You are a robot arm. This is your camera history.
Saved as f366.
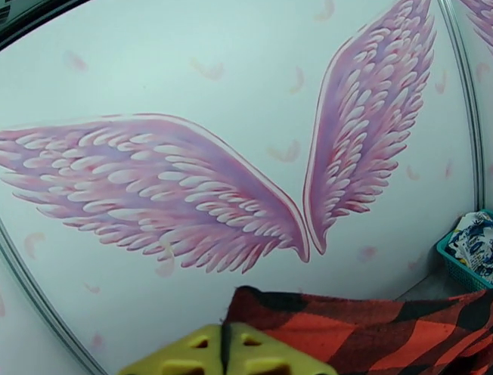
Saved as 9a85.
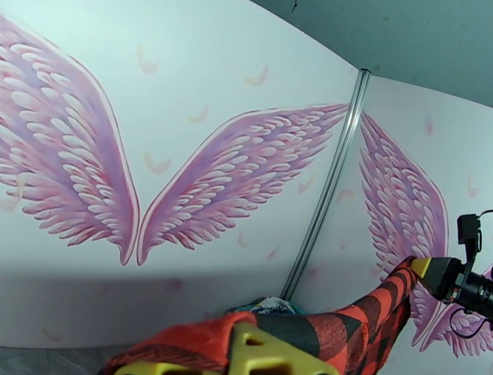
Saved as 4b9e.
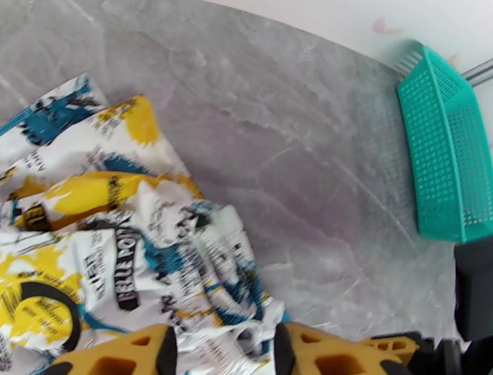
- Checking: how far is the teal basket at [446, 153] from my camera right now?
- 41.1 centimeters
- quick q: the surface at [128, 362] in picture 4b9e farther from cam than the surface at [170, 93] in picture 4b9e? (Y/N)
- N
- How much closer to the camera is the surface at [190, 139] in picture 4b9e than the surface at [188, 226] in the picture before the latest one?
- 44.4 centimeters
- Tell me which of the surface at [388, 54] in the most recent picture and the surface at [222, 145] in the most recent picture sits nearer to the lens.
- the surface at [222, 145] in the most recent picture
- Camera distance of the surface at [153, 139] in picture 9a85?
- 62.6 centimeters
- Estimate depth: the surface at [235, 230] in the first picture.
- 62.6 centimeters
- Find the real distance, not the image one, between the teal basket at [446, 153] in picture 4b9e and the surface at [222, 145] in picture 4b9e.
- 34.3 centimeters
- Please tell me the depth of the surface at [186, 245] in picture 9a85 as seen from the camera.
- 77.3 centimeters
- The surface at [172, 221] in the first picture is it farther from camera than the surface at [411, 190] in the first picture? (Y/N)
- N
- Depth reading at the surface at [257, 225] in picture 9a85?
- 89.8 centimeters
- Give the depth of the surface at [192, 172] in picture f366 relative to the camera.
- 57.7 centimeters
